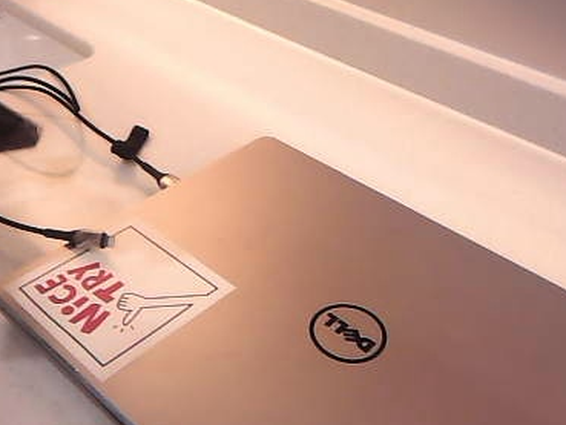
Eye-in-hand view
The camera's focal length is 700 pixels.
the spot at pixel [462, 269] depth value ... 411 millimeters
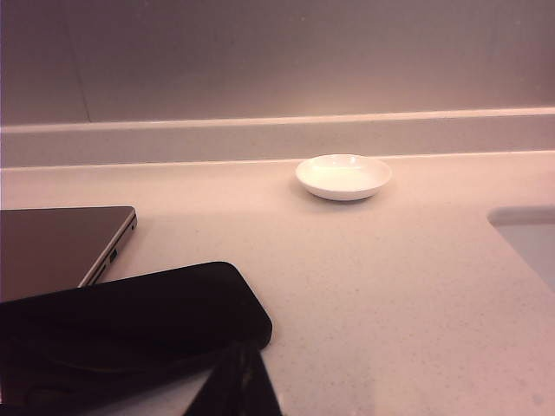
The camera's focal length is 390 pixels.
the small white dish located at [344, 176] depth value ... 447 millimeters
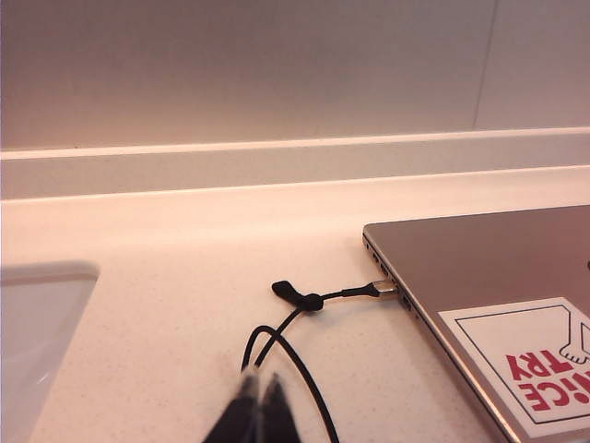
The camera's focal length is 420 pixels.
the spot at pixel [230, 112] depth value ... 487 millimeters
